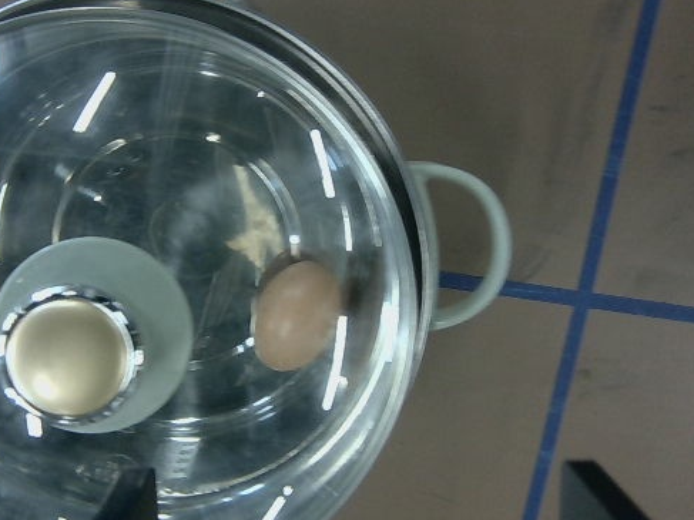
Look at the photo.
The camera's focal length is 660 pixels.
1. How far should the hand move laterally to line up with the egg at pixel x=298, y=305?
Approximately 1.5 centimeters to the left.
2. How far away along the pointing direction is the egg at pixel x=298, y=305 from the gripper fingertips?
I'd say 15.4 centimeters.
